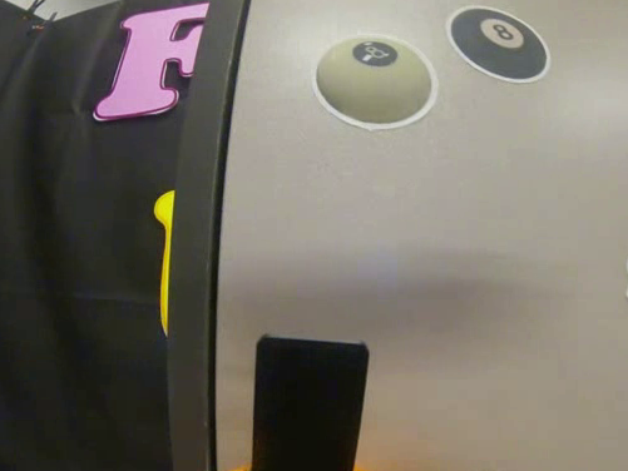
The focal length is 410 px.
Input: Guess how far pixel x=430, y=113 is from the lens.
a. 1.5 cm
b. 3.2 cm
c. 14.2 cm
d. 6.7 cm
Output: c
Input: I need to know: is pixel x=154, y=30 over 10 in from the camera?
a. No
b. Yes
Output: b
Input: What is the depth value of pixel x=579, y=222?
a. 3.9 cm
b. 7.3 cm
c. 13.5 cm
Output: c
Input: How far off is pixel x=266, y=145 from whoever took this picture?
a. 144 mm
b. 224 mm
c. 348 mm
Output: a
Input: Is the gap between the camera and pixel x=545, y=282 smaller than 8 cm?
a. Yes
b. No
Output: b
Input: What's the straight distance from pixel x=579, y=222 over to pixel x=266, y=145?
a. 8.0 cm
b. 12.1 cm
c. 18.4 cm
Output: b
